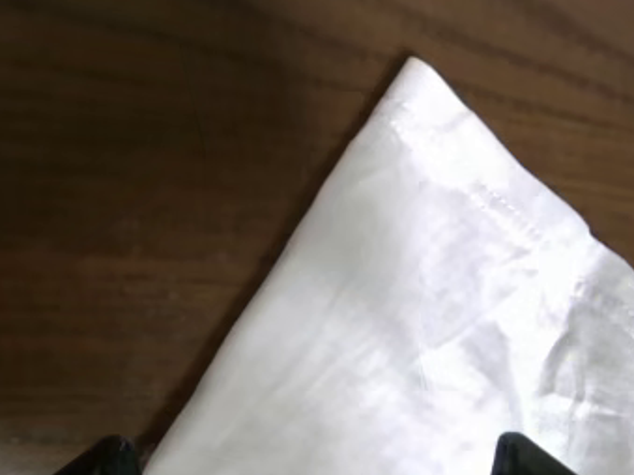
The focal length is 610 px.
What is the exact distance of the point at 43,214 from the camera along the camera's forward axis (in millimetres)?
145

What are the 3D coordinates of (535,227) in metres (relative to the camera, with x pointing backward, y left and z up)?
(-0.193, -0.069, 0.003)

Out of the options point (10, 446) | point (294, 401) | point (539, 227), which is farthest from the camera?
point (539, 227)

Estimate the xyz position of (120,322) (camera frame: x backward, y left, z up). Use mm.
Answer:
(-150, 49, -21)

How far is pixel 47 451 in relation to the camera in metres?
0.14

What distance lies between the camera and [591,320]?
19.7 centimetres

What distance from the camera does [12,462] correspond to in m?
0.14

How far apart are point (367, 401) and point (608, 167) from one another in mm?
115

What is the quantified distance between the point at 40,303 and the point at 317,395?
0.07 m

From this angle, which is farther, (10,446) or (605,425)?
(605,425)

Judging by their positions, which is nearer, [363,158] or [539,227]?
[363,158]

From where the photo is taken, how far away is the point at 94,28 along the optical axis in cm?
15.0

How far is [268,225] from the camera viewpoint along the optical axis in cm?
16.4

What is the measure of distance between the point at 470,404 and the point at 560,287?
0.05 m

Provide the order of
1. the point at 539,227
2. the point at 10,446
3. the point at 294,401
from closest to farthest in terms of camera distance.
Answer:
the point at 10,446 → the point at 294,401 → the point at 539,227

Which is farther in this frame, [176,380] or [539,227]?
[539,227]

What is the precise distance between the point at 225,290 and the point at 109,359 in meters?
0.03

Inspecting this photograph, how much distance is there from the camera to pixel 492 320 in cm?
18.6

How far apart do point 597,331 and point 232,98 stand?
0.446ft

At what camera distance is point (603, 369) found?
0.19 meters

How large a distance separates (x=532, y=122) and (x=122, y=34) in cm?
12.6

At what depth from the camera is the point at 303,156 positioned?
0.17 metres

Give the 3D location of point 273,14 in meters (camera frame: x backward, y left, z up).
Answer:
(-0.167, 0.012, 0.061)
